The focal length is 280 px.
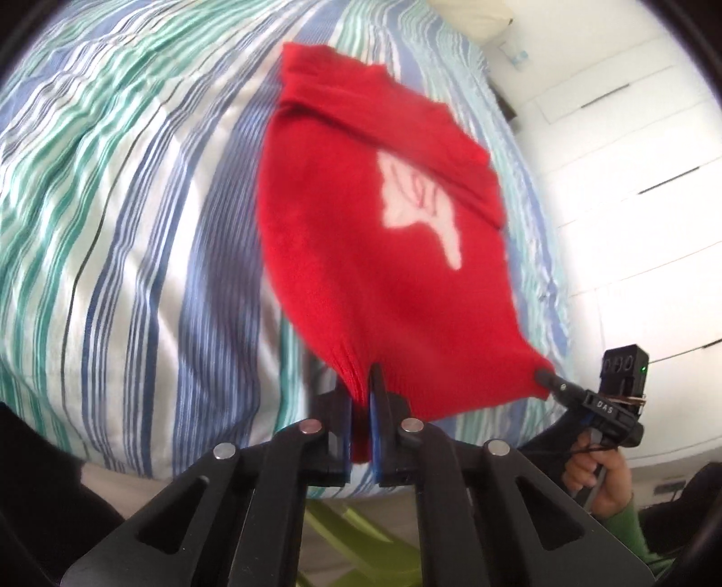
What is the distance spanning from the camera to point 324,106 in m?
0.243

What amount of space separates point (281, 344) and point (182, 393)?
6.9 centimetres

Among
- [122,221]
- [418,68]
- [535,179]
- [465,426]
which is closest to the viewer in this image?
[122,221]

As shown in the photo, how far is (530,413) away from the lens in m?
0.346

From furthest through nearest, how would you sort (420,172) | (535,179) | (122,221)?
(535,179), (420,172), (122,221)

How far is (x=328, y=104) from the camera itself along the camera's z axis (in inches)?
9.71

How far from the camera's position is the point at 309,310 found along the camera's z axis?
0.149 metres

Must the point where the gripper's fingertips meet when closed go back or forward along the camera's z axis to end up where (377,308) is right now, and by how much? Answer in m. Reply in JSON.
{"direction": "forward", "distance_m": 0.072}

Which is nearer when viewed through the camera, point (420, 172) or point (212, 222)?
point (212, 222)

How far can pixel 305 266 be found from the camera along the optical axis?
0.539 ft

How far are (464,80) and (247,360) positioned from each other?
3.436ft

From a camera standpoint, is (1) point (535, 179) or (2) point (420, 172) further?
(1) point (535, 179)

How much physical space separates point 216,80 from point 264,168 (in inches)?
5.10

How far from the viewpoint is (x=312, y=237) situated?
7.24 inches

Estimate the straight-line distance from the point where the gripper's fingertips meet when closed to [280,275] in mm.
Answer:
75

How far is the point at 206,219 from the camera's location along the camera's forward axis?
0.158 meters

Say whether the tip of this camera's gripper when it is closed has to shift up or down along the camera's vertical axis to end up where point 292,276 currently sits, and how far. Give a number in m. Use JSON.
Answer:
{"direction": "up", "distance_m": 0.048}

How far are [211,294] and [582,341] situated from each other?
4.504ft

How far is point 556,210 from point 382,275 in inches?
59.30

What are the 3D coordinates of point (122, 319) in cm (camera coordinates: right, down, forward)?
(-12.9, 1.1, 11.2)

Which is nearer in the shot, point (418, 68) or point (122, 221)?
point (122, 221)

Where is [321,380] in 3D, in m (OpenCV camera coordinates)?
(-0.023, 0.052, 0.174)

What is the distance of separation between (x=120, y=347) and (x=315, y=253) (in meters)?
0.132

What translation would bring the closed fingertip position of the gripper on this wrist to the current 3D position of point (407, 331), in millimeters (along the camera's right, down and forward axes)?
(41, -9, 87)

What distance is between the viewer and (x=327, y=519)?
306 millimetres

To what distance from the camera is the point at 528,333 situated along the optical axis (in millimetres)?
387

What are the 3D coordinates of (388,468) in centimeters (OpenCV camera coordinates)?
(0.8, 4.5, 6.4)
